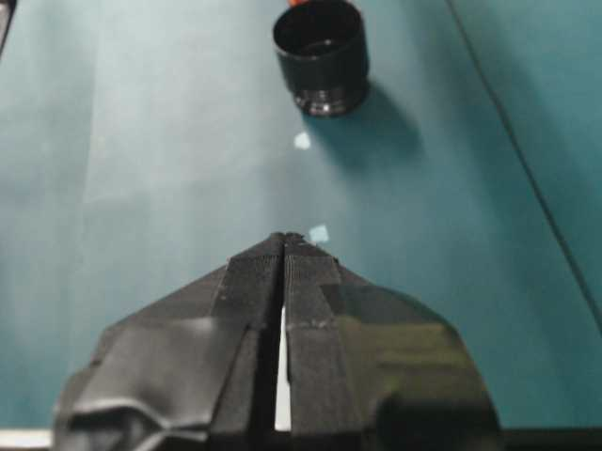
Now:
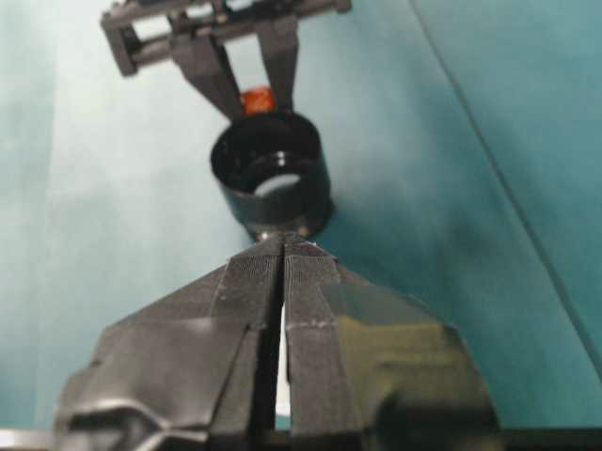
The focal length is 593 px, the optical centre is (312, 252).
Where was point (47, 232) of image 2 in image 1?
[81, 238]
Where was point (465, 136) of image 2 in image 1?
[510, 166]
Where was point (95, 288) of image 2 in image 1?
[127, 300]
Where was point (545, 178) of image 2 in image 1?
[592, 214]
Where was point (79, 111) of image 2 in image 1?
[117, 116]
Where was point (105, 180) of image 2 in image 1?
[141, 189]
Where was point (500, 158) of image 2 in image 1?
[547, 190]
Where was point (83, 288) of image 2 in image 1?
[115, 299]
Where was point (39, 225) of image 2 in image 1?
[73, 230]
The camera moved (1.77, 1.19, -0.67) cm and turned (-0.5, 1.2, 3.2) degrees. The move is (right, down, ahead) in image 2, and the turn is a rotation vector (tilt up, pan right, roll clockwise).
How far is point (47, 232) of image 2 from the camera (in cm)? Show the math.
Same point in image 1: (81, 238)
Lens distortion: small
Corrected for the turn = (81, 238) rotated by (0.5, -1.2, -3.2) degrees = (66, 246)
Shift in x = 66 - 47 = 19 px
Pixels from centre = 66 - 312 = -246 px
Depth = (focal length * move right - pixels from centre * move ahead) / shift = (593 * 1.77 - (-246) * (-0.67)) / 19 = (1049.61 - 164.82) / 19 = 884.79 / 19 = 46.6 cm
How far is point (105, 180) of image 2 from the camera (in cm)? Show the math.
Same point in image 1: (141, 189)
Lens distortion: small
Corrected for the turn = (141, 189) rotated by (0.5, -1.2, -3.2) degrees = (124, 193)
Shift in x = 124 - 105 = 19 px
Pixels from centre = 124 - 312 = -188 px
Depth = (focal length * move right - pixels from centre * move ahead) / shift = (593 * 1.77 - (-188) * (-0.67)) / 19 = (1049.61 - 125.96) / 19 = 923.65 / 19 = 48.6 cm
